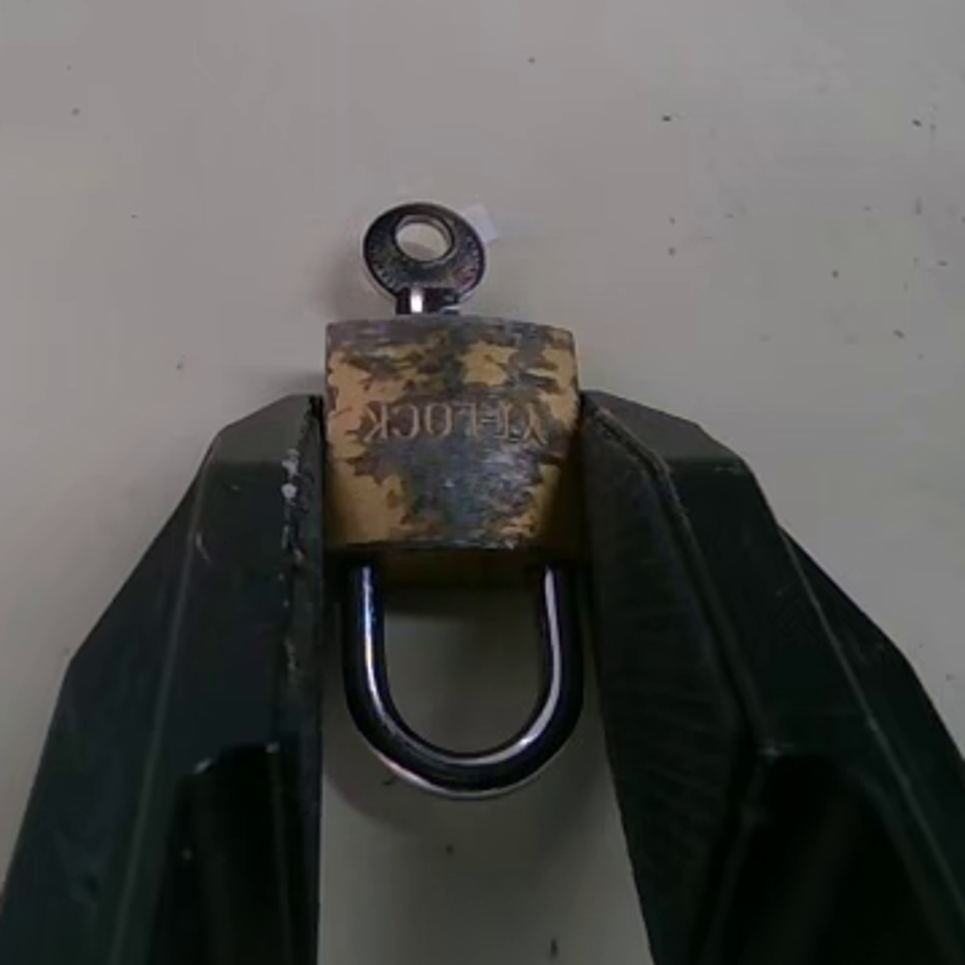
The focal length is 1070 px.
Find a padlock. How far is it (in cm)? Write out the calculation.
Position in the image: (450, 423)
Opposite edges: (447, 210), (457, 796)
Span in the image = √((457 − 447)² + (796 − 210)²) = 586 px
True span ≈ 5.3 cm
Depth = focal length × true span / span in the image = 1070 × 5.3 / 586 = 9.7 cm
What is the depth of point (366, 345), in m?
0.096
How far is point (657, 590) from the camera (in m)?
0.072
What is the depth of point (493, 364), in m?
0.094
